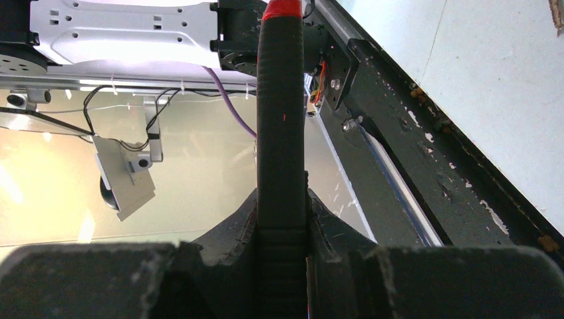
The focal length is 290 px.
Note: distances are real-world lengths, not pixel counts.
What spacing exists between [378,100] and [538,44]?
0.143 metres

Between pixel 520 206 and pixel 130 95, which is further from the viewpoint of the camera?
pixel 130 95

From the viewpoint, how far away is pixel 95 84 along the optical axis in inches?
26.14

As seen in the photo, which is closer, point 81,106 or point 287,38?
point 287,38

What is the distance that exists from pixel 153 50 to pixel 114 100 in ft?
1.636

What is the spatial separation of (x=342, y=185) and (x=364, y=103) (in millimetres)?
108

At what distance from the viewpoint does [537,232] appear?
157mm

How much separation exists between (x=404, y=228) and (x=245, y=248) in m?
0.205

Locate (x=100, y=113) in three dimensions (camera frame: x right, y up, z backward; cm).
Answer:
(-49.2, 12.2, -75.7)

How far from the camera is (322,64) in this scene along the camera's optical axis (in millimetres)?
388

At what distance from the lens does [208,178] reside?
1022 millimetres

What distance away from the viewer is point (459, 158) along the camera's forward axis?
7.92 inches

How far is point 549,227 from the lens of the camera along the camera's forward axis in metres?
0.151

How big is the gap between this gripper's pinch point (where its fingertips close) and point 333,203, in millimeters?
248

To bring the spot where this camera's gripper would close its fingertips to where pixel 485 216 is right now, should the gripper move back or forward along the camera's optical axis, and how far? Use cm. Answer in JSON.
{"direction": "forward", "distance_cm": 2.9}

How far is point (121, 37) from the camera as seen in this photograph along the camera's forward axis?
0.315 metres

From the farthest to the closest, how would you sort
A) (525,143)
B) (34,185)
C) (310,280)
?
(34,185) > (525,143) > (310,280)

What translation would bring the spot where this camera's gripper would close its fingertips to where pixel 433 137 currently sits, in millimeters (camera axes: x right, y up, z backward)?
(116, 35, -70)

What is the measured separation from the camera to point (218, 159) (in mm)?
977

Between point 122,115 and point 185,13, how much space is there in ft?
1.827

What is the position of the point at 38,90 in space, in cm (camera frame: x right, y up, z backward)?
(-56.7, 16.1, -65.3)

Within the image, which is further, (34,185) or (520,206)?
(34,185)

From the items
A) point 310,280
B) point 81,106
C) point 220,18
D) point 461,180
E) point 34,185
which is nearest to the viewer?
point 310,280

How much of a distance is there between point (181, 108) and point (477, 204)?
77.1 centimetres

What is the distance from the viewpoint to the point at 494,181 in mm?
179

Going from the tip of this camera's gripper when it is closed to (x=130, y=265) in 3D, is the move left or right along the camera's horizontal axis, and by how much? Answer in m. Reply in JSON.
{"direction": "left", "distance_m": 0.017}

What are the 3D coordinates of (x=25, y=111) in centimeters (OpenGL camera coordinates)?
(-58.8, 10.9, -64.3)
